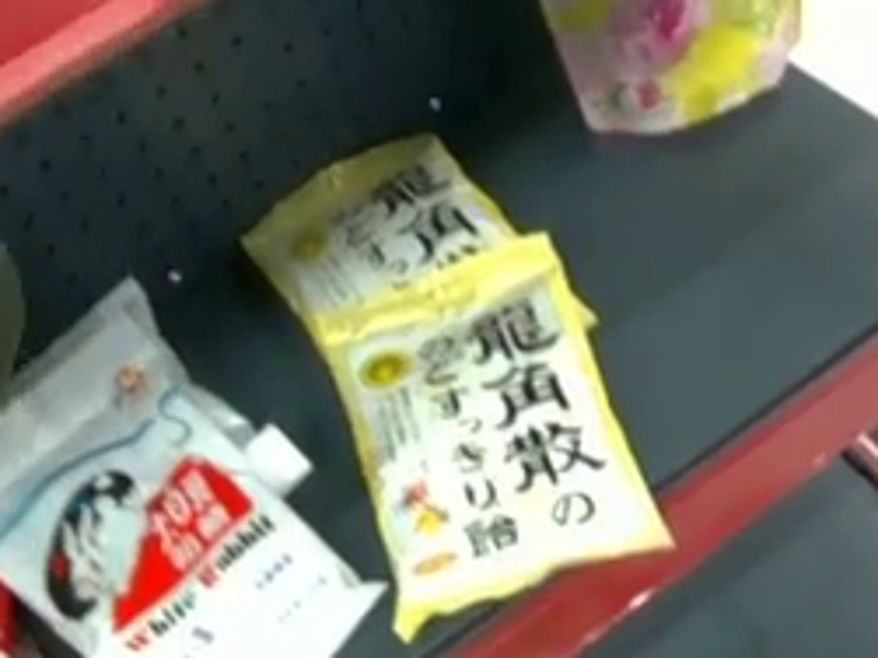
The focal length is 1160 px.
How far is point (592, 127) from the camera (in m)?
0.684
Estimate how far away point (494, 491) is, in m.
0.540
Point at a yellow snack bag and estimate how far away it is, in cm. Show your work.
Location: (512, 498)
Edge pixels: (366, 471), (601, 389)
Size in pixels = √((601 − 366)² + (471 − 389)²) = 249 px
Actual size ≈ 12.0 cm
Distance = focal length × actual size ÷ size in pixels = 1160 × 12.0 ÷ 249 = 55.9 cm
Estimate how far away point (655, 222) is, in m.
0.636
